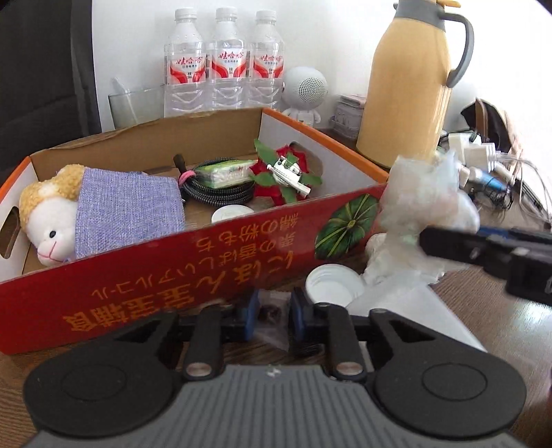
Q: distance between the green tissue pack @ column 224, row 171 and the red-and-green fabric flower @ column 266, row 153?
4.2cm
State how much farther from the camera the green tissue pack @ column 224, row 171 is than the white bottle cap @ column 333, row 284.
7.2cm
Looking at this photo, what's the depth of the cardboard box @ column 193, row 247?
12.1cm
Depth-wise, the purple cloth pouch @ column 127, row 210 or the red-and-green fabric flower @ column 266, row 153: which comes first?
The purple cloth pouch
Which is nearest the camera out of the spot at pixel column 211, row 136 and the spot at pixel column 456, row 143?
The spot at pixel column 211, row 136
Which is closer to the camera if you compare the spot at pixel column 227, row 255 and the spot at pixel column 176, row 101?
The spot at pixel column 227, row 255
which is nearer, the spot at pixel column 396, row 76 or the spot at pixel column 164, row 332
The spot at pixel column 164, row 332
